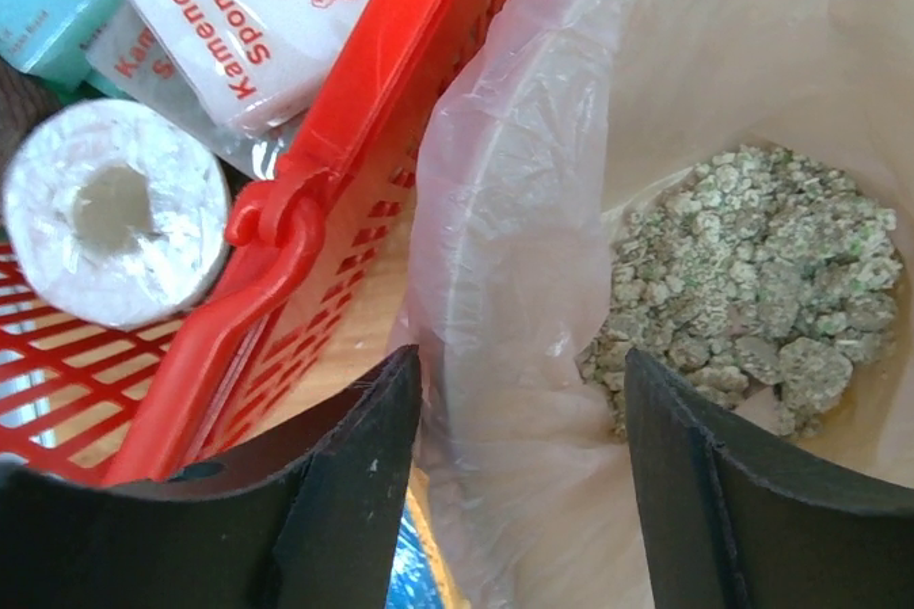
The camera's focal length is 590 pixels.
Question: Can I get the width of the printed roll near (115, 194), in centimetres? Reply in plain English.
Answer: The estimated width of the printed roll near (115, 194) is 9.6 cm.

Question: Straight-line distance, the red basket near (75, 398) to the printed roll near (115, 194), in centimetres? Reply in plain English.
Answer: Measured point to point, the red basket near (75, 398) and the printed roll near (115, 194) are 8.9 cm apart.

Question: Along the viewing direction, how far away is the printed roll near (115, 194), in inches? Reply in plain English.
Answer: The printed roll near (115, 194) sits 10.0 in from the camera.

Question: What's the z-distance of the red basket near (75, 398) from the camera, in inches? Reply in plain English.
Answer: In this image, the depth of the red basket near (75, 398) is roughly 9.7 in.

